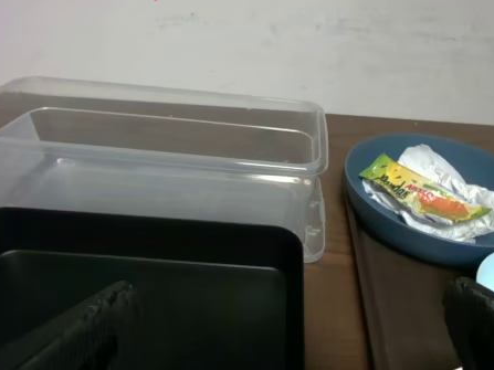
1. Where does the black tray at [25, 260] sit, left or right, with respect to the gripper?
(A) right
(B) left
(B)
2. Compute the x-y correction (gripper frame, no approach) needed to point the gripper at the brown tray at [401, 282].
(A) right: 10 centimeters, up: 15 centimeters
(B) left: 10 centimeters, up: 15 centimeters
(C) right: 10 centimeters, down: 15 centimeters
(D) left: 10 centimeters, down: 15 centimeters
(C)
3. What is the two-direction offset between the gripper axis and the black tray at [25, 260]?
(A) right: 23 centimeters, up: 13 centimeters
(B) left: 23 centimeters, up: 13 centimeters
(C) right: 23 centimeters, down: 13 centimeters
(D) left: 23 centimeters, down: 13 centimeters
(D)
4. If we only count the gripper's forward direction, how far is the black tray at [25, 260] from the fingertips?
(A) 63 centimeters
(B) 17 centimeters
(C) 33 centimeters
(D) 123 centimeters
(B)
